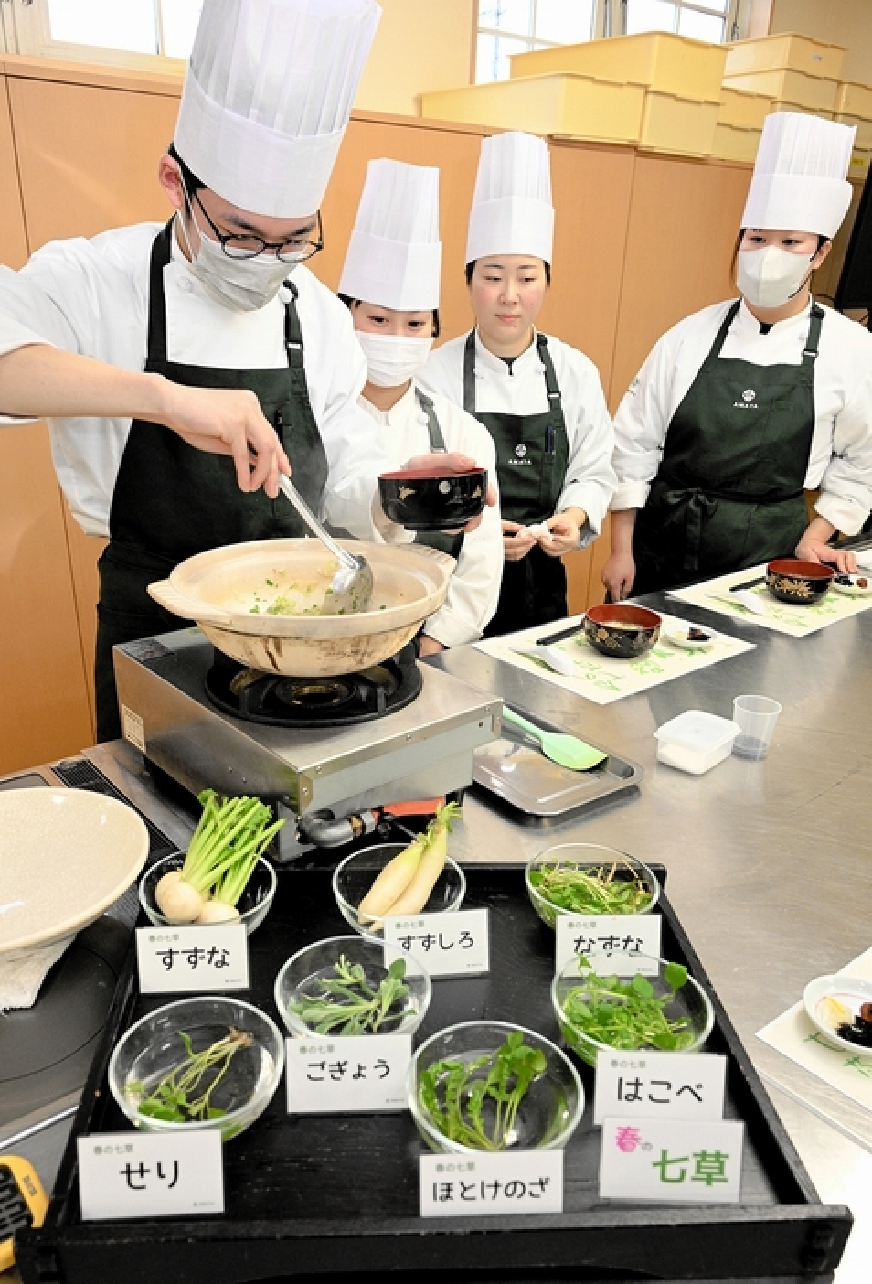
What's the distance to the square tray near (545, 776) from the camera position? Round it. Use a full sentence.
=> In this image, the depth of the square tray near (545, 776) is roughly 151 cm.
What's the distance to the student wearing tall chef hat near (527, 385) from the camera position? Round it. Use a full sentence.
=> In this image, the depth of the student wearing tall chef hat near (527, 385) is roughly 233 cm.
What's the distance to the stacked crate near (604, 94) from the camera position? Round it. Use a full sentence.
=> In this image, the depth of the stacked crate near (604, 94) is roughly 281 cm.
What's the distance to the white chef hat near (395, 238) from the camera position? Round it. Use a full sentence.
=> In this image, the depth of the white chef hat near (395, 238) is roughly 200 cm.
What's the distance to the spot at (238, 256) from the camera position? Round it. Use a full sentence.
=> In this image, the depth of the spot at (238, 256) is roughly 155 cm.
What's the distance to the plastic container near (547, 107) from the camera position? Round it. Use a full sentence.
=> In this image, the depth of the plastic container near (547, 107) is roughly 277 cm.
